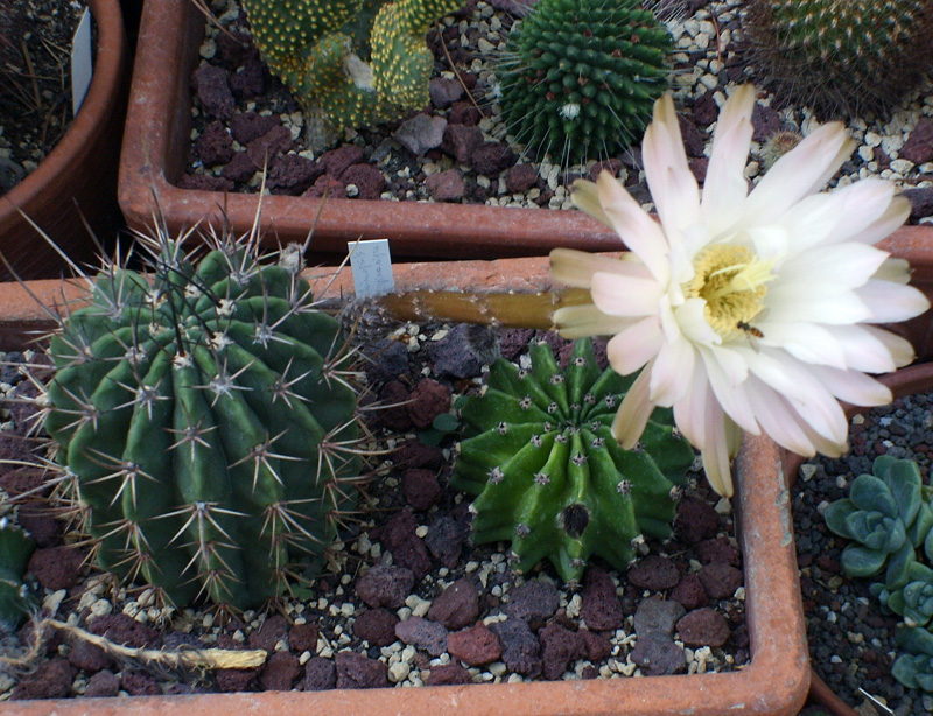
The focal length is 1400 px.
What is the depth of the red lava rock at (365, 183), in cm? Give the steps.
Edges: (339, 180), (385, 180)
Physical size ≈ 2.4 cm
Apparent size = 385 - 339 = 46 px
Distance from the camera = focal length × physical size / apparent size = 1400 × 2.4 / 46 = 73.0 cm
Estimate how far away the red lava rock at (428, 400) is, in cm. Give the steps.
Edges: (445, 385), (410, 420)
Physical size ≈ 2.2 cm
Apparent size = √((445 - 410)² + (420 - 385)²) = 49 px
Distance from the camera = focal length × physical size / apparent size = 1400 × 2.2 / 49 = 62.9 cm
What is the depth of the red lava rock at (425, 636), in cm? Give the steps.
Edges: (396, 624), (446, 647)
Physical size ≈ 2.2 cm
Apparent size = √((446 - 396)² + (647 - 624)²) = 55 px
Distance from the camera = focal length × physical size / apparent size = 1400 × 2.2 / 55 = 56.0 cm
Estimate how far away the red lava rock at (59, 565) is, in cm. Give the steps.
Edges: (27, 568), (81, 568)
Physical size ≈ 2.2 cm
Apparent size = 81 - 27 = 54 px
Distance from the camera = focal length × physical size / apparent size = 1400 × 2.2 / 54 = 57.0 cm
